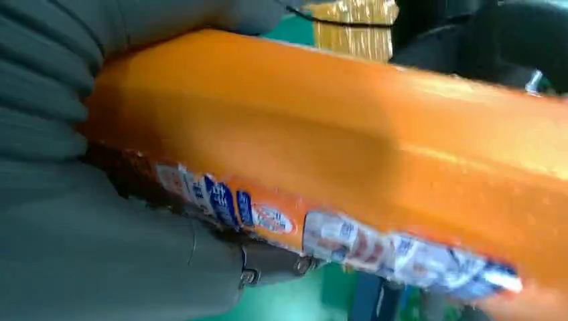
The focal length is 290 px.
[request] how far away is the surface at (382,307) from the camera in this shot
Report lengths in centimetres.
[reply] About 69.4cm.
